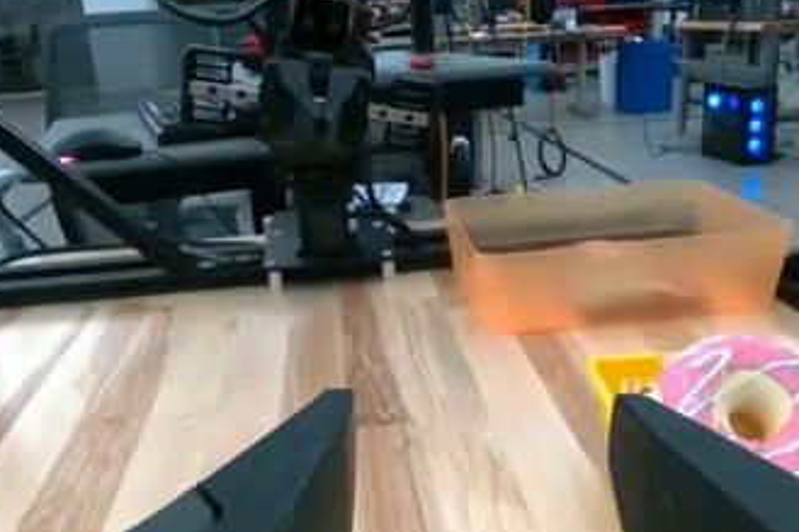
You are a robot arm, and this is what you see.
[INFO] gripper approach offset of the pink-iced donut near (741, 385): 20.3 cm
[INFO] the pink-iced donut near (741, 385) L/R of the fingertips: right
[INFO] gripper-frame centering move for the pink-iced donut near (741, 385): right 12.9 cm and down 9.9 cm
